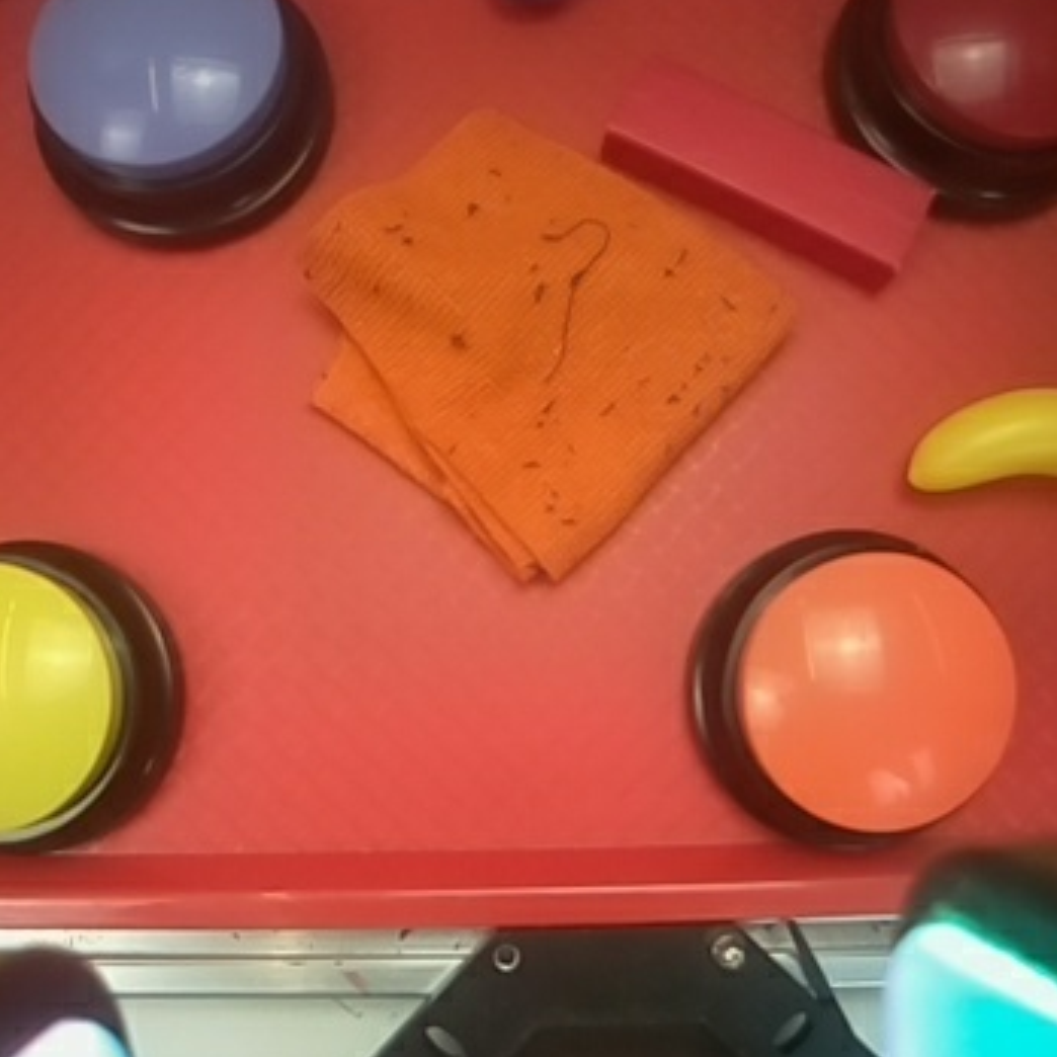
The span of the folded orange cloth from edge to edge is 113 millimetres.
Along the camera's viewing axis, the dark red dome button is 263 millimetres out.
